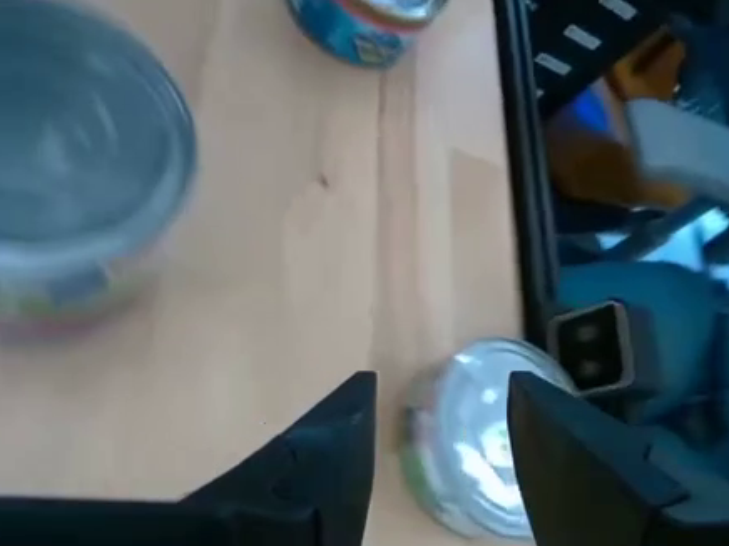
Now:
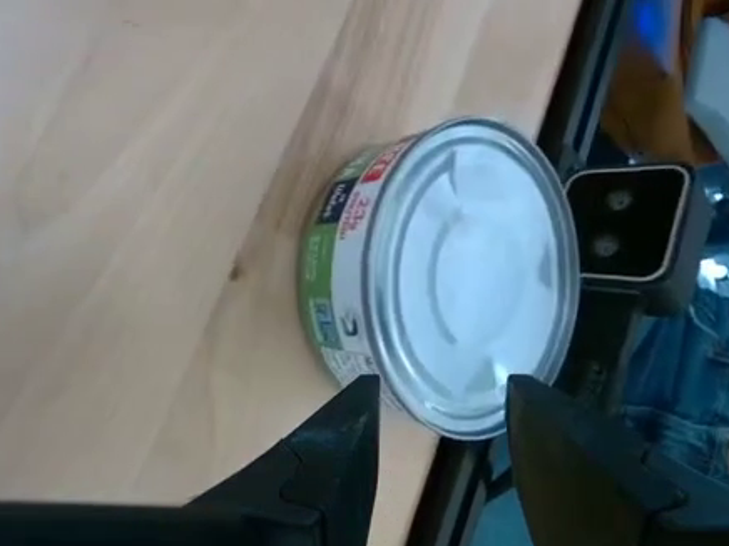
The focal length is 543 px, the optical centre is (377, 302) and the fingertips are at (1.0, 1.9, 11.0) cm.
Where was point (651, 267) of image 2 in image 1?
[618, 379]
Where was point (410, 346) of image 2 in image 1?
[481, 492]
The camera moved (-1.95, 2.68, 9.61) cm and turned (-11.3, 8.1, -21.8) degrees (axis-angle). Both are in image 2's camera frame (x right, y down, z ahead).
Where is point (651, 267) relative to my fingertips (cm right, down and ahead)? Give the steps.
In image 1: (618, 379)
Lens distortion: small
With the camera's turn undone = (618, 379) rotated by (11.3, -8.1, 21.8) degrees = (506, 337)
Parallax in x = 506 - 651 = -145 px
Pixels from centre = 506 - 377 = 129 px
Depth = (focal length × move right - pixels from centre × move ahead) / parallax = (543 × (-1.95) - 129 × 9.61) / (-145) = (-1058.85 - 1239.69) / (-145) = -2298.54 / (-145) = 15.9 cm
Right of the camera = (x - centre x) × depth / focal length = (651 - 377) × 15.9 / 543 = 8.0 cm
Down from the camera = (y - centre y) × depth / focal length = (267 - 302) × 15.9 / 543 = -1.0 cm
Offset = (right, down, depth) - fingertips = (8.0, -1.0, 15.9) - (1.0, 1.9, 11.0) = (7.0, -2.9, 4.9) cm
Would closing now pinch that exact spot? no
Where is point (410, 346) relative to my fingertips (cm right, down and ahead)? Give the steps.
In image 1: (481, 492)
Lens distortion: small
With the camera's turn undone = (481, 492) rotated by (11.3, -8.1, 21.8) degrees = (348, 388)
Parallax in x = 348 - 410 = -62 px
Pixels from centre = 348 - 377 = -29 px
Depth = (focal length × move right - pixels from centre × move ahead) / parallax = (543 × (-1.95) - (-29) × 9.61) / (-62) = (-1058.85 - (-278.69)) / (-62) = -780.16 / (-62) = 12.6 cm
Right of the camera = (x - centre x) × depth / focal length = (410 - 377) × 12.6 / 543 = 0.8 cm
Down from the camera = (y - centre y) × depth / focal length = (346 - 302) × 12.6 / 543 = 1.0 cm
Offset = (right, down, depth) - fingertips = (0.8, 1.0, 12.6) - (1.0, 1.9, 11.0) = (-0.2, -0.9, 1.6) cm
Would closing now pinch that exact spot? no
